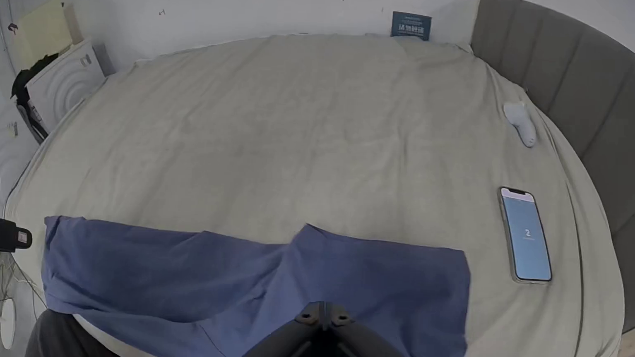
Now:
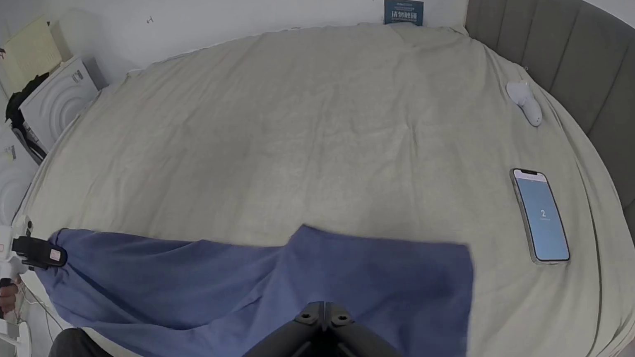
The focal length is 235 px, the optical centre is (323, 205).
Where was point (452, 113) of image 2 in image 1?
[446, 128]
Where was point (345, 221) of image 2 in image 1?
[328, 225]
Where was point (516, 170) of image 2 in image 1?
[504, 189]
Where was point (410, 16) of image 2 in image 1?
[416, 30]
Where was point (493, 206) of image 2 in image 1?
[476, 221]
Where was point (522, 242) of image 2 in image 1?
[503, 259]
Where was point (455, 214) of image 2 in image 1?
[437, 227]
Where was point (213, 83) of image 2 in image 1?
[217, 81]
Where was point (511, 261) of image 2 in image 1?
[490, 277]
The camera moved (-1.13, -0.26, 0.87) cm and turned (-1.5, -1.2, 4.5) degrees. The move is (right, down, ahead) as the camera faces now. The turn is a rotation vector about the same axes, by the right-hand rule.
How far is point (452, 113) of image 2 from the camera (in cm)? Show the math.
Match in image 1: (446, 128)
Lens distortion: too large to triangulate
Depth ≈ 34.6 cm
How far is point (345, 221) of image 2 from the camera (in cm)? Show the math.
Match in image 1: (328, 225)
Lens distortion: small
Corrected for the turn = (328, 225) rotated by (1.5, 1.2, -4.5) degrees = (334, 218)
Disparity in x = 334 - 345 = -11 px
Pixels from centre = 334 - 323 = 11 px
Depth = (focal length × move right - pixels from centre × move ahead) / disparity = (235 × (-1.13) - 11 × 0.87) / (-11) = (-265.55 - 9.57) / (-11) = -275.12 / (-11) = 25.0 cm
